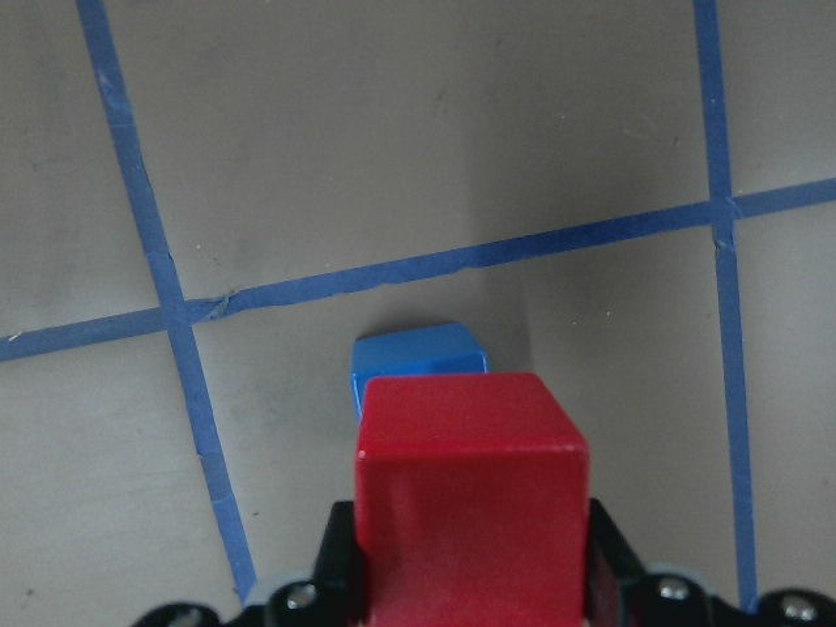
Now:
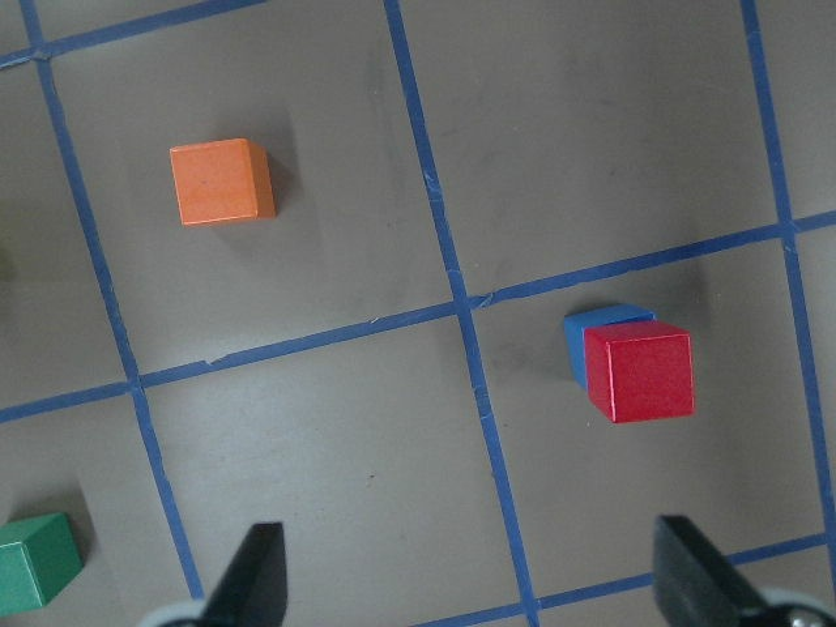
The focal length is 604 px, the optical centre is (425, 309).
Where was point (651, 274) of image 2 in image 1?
[500, 276]
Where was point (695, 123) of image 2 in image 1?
[585, 18]
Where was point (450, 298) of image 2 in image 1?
[153, 302]
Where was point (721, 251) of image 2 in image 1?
[616, 242]
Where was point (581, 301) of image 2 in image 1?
[384, 315]
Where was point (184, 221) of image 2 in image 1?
out of view
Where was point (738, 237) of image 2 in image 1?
[645, 220]
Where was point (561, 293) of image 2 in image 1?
[348, 300]
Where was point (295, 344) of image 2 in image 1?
out of view
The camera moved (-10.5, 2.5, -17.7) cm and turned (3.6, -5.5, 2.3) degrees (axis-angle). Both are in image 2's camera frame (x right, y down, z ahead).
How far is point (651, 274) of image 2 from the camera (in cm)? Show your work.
Match in image 1: (500, 276)
Lens distortion: small
Corrected for the turn = (500, 276) rotated by (-3.6, 5.5, -2.3) degrees = (559, 310)
Shift in x = 559 - 651 = -92 px
Pixels from centre = 559 - 425 = 134 px
Depth = (focal length * move right - pixels from centre * move ahead) / shift = (604 * (-10.5) - 134 * (-17.7)) / (-92) = (-6342 - (-2371.8)) / (-92) = -3970.2 / (-92) = 43.2 cm
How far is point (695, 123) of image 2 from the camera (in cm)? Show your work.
Match in image 1: (585, 18)
Lens distortion: small
Corrected for the turn = (585, 18) rotated by (-3.6, 5.5, -2.3) degrees = (632, 48)
Shift in y = 48 - 123 = -75 px
Pixels from centre = 48 - 309 = -261 px
Depth = (focal length * move down - pixels from centre * move ahead) / shift = (604 * 2.5 - (-261) * (-17.7)) / (-75) = (1510 - 4619.7) / (-75) = -3109.7 / (-75) = 41.5 cm
